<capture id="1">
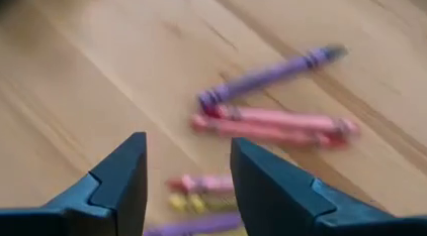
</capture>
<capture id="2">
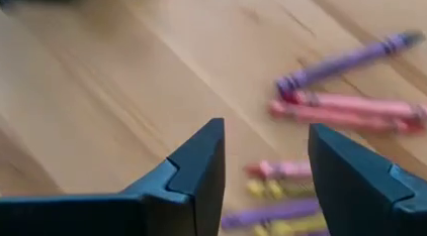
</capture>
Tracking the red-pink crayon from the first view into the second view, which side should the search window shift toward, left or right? Right.
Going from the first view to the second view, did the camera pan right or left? Left.
